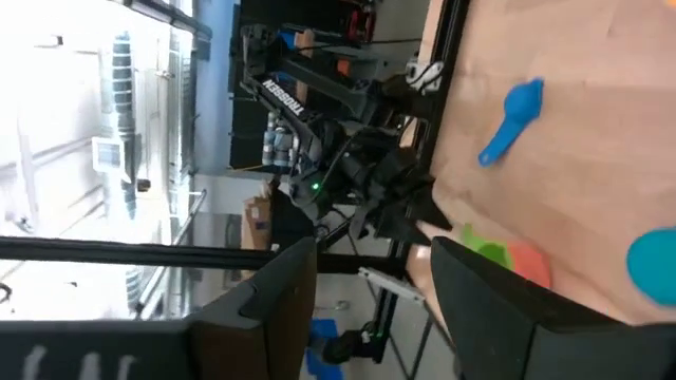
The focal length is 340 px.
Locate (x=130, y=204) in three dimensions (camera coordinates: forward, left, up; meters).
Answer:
(3.872, 2.393, -0.142)

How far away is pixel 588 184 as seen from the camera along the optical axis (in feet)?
1.15

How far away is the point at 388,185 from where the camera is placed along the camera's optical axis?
1.658 ft

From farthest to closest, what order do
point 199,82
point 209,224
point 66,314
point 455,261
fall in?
point 209,224
point 199,82
point 66,314
point 455,261

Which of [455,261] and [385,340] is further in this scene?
[385,340]

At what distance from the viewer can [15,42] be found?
8.250ft

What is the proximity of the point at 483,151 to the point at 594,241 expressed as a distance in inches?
8.00

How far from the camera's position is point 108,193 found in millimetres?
3697

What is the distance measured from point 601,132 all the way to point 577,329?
38.0 centimetres

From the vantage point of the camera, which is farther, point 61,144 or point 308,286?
point 61,144

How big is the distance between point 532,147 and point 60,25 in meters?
3.86

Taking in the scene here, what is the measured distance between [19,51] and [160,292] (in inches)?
111.45

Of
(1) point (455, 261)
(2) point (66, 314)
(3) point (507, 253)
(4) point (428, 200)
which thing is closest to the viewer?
(1) point (455, 261)

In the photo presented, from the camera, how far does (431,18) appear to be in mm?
726

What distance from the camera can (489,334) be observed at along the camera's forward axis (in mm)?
71

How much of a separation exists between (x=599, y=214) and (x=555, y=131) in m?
0.11

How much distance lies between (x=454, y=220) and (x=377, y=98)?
0.848ft

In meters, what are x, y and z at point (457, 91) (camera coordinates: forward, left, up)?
(0.616, -0.215, 0.183)

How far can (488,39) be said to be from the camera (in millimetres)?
541

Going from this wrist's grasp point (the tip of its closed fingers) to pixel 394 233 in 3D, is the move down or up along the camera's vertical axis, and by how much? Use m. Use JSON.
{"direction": "down", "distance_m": 0.041}

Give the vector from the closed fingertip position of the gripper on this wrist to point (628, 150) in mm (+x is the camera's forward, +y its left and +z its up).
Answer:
(203, -258, 57)

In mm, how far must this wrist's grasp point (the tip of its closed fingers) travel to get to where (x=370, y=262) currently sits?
661

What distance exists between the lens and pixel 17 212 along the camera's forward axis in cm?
267.6

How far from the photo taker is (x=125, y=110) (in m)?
3.48

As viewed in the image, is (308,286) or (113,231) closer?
(308,286)

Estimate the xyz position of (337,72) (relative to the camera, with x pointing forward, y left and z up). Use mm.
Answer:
(665, 4, 234)

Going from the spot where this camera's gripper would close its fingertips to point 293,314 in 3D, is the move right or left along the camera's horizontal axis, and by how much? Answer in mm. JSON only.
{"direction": "left", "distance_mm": 21}
